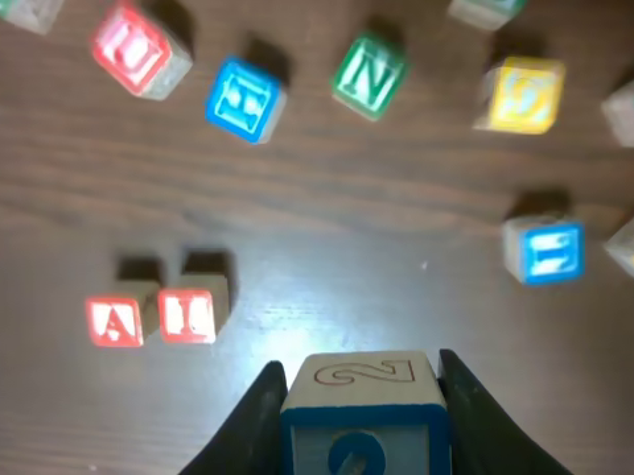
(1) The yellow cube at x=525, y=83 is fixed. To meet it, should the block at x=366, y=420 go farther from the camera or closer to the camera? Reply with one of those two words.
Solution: farther
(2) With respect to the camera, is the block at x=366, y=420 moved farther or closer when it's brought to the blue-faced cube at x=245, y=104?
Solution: farther
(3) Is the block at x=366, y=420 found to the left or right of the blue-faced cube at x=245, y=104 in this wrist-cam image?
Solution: right
